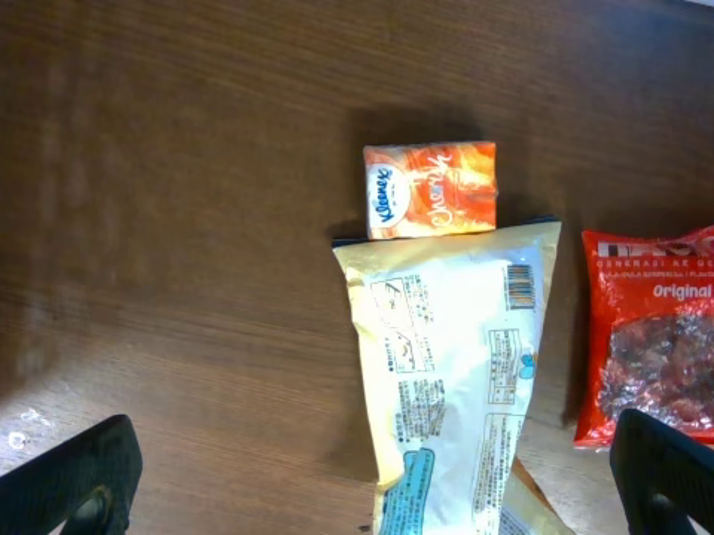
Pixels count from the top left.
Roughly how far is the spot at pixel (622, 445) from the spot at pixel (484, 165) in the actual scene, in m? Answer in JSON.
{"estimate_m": 0.200}
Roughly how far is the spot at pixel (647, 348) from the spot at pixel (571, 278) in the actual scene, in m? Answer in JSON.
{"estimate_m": 0.060}
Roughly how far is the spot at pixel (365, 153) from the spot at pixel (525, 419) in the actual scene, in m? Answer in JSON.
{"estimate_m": 0.206}
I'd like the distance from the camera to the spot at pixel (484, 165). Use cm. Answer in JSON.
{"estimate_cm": 26.6}
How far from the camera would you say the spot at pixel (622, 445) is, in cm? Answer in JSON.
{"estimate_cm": 8.9}
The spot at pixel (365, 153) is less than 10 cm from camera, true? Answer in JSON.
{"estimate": false}
